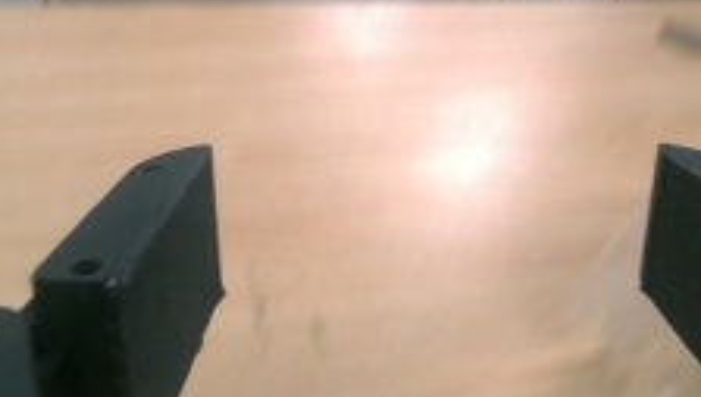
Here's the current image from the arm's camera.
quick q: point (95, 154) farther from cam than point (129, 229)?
yes
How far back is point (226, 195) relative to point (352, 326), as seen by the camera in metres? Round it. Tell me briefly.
Something like 0.05m.
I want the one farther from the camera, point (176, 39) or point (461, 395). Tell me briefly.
Point (176, 39) is the more distant one.
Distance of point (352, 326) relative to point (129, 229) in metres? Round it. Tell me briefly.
About 0.20m.
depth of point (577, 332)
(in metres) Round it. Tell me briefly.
0.29m, roughly.
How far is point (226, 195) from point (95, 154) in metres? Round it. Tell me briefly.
I get 0.07m.
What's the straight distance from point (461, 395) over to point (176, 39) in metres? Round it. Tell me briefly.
Straight line: 0.29m.
